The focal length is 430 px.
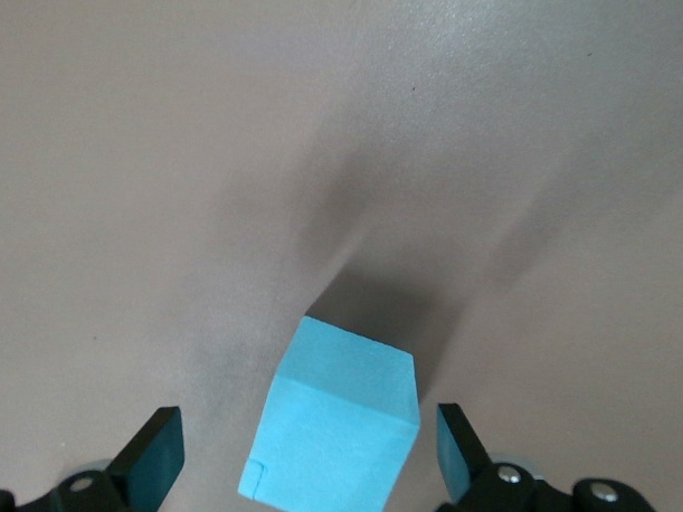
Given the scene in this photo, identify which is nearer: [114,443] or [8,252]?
[8,252]

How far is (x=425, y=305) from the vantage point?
211 mm

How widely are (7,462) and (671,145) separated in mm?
403

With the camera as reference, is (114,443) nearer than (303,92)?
No

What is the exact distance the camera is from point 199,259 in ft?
0.722

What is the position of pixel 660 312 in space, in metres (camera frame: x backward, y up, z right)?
(-0.198, -0.026, 0.147)

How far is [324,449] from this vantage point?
0.564 ft

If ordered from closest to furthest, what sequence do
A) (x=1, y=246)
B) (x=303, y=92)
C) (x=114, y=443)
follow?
(x=303, y=92) < (x=1, y=246) < (x=114, y=443)

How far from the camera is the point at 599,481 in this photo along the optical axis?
10.0cm

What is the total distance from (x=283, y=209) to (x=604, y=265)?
0.150 m

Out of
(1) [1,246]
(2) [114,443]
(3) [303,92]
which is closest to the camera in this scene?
(3) [303,92]

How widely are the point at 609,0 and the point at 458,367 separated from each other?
0.171 meters

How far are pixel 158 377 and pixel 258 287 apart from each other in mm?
83

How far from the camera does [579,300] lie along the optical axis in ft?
0.659

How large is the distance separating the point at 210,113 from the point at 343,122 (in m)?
0.062

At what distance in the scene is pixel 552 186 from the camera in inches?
7.45

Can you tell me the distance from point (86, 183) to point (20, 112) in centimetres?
4.6

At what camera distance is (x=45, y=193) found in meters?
0.221

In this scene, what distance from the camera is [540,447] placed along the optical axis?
223 mm

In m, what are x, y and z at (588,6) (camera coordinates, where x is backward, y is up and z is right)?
(-0.170, 0.099, 0.098)

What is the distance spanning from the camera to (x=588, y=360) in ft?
0.682

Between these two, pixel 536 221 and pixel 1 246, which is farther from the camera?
pixel 1 246

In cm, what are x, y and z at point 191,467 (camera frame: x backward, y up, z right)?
(-25.6, -12.6, -8.9)
